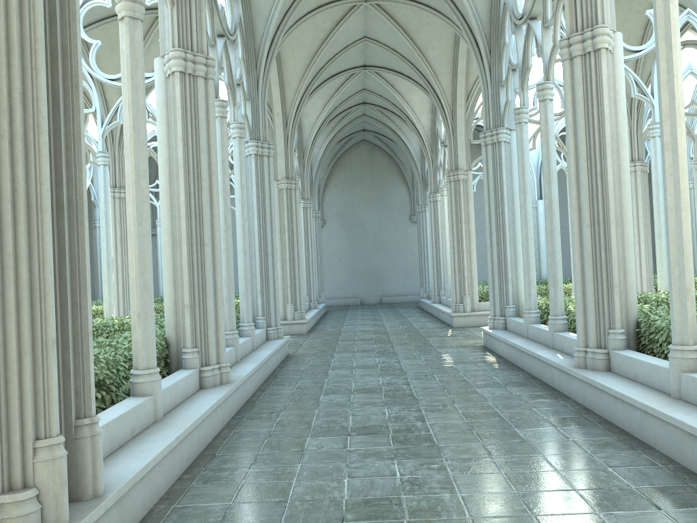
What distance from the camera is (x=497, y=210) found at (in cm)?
1119

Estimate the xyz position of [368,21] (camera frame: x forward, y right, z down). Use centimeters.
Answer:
(1506, 50, -599)

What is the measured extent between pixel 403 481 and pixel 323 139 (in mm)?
20162

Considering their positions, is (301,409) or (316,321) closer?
(301,409)

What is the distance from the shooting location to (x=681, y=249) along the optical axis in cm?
504

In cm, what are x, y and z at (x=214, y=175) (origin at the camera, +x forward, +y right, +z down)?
(685, -152, -98)

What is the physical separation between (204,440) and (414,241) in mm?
23675

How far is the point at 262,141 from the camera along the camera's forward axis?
11390 mm

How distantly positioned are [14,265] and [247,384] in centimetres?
499

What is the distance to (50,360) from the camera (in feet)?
9.81

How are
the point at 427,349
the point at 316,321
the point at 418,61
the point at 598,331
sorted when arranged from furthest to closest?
the point at 316,321, the point at 418,61, the point at 427,349, the point at 598,331

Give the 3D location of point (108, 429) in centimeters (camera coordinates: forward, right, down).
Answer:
(420, -167, 117)

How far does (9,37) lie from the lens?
2.95 metres

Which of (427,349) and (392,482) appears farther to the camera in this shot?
(427,349)

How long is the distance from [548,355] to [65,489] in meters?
6.18

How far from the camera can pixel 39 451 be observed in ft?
9.63

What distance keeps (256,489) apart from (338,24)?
12415mm

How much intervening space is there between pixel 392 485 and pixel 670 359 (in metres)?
2.65

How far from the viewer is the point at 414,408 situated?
6.69 meters

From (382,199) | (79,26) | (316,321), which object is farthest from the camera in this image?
(382,199)

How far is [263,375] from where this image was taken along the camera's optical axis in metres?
8.90

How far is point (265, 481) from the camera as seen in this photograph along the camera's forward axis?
4550mm

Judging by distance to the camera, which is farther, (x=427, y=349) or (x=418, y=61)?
(x=418, y=61)
